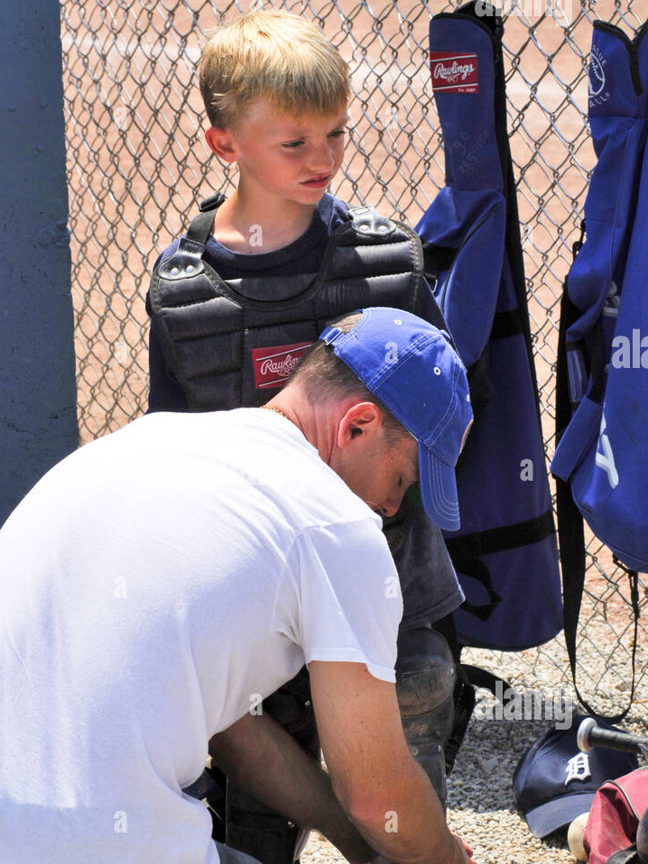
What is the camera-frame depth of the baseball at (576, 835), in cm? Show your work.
Edges: (582, 813), (579, 863)
Actual span across the view ≈ 11.6 cm
Span in pixels = √((582 - 579)² + (863 - 813)²) = 50 px
Focal length ≈ 2600 px
Distance = focal length · actual span / span in pixels = 2600 · 11.6 / 50 = 603.2 cm
